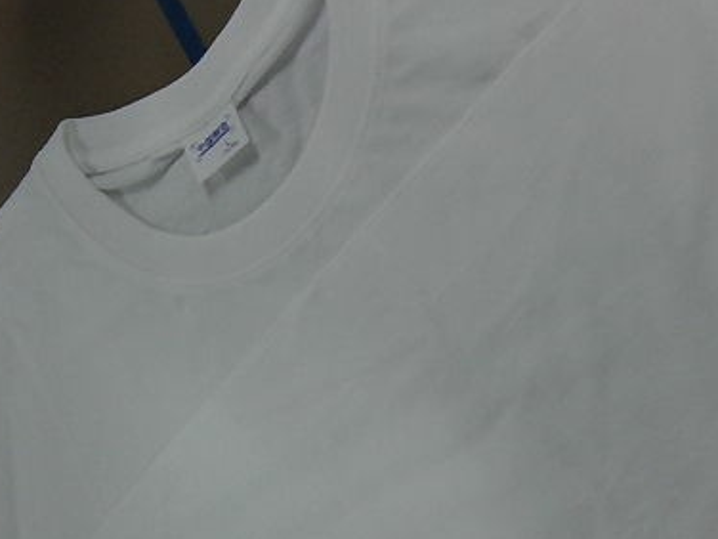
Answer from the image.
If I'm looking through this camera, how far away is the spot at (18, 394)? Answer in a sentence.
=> In camera coordinates, the spot at (18, 394) has a depth of 43.7 cm.
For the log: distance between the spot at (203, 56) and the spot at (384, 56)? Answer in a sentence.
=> Measured in 3D, the distance from the spot at (203, 56) to the spot at (384, 56) is 9.1 cm.
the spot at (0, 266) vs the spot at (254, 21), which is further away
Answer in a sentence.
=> Between the spot at (254, 21) and the spot at (0, 266), the one that lies farther from the camera is the spot at (0, 266).
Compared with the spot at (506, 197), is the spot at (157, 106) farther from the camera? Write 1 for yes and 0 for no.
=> 1
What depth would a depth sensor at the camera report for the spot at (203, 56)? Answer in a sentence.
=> The estimated depth of the spot at (203, 56) from the camera is 39.5 cm.
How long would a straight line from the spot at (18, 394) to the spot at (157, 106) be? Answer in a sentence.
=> distance from the spot at (18, 394) to the spot at (157, 106) is roughly 16.1 cm
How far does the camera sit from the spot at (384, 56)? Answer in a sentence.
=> The distance from the camera to the spot at (384, 56) comes out to 35.3 cm.
